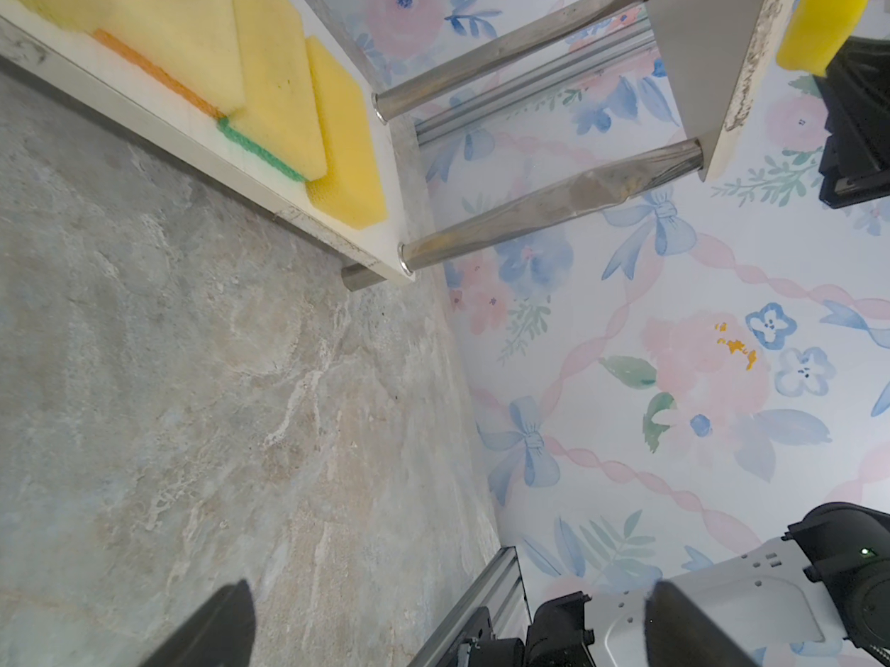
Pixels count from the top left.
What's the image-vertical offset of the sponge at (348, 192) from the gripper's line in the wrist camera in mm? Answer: Shift 24 mm up to line up.
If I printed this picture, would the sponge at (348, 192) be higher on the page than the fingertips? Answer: Yes.
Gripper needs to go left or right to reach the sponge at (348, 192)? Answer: It's left for the sponge at (348, 192).
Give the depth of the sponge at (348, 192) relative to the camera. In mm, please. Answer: Close to 325 mm.
